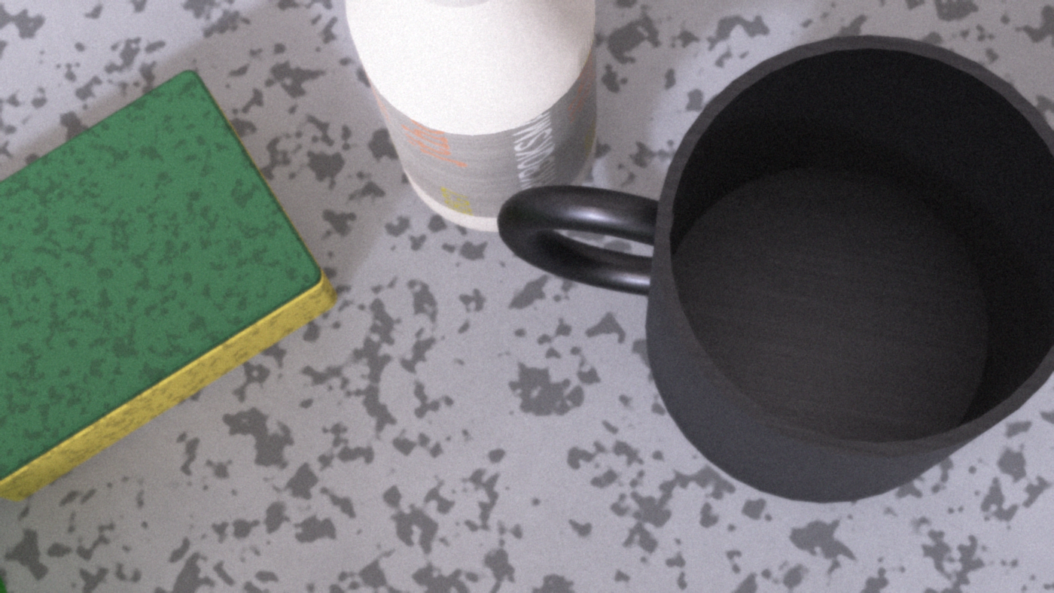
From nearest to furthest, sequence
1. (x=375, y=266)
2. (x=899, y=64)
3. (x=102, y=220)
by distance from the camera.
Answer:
1. (x=899, y=64)
2. (x=102, y=220)
3. (x=375, y=266)

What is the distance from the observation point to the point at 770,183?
1.569 feet

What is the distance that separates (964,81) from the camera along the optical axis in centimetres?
39.2

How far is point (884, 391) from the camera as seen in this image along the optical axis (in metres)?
0.47

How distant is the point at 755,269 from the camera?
0.47 m

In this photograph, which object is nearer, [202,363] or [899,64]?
[899,64]

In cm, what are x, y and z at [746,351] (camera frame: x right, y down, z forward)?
(5.6, 1.4, 46.9)

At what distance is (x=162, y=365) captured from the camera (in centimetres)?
44.4

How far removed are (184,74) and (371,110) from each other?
0.05m

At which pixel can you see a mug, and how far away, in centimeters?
(833, 264), 47.3 centimeters

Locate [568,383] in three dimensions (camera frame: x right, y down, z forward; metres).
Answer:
(0.011, 0.022, 0.474)

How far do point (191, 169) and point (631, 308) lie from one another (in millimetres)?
117

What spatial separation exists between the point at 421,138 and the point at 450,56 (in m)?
0.04

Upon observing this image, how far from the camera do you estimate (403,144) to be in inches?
16.99

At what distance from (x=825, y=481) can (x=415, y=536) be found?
0.358ft

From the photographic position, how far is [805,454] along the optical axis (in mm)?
385

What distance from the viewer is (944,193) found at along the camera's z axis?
0.46 m

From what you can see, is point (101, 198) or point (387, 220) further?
point (387, 220)
